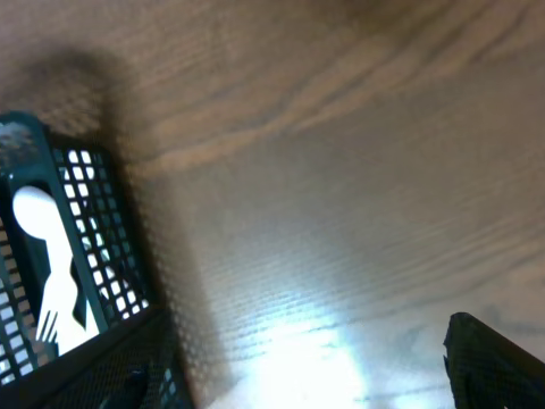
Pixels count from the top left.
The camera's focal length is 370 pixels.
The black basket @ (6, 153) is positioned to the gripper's left.
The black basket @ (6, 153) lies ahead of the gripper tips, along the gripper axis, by 191 mm.
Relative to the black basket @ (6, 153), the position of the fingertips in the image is lower.
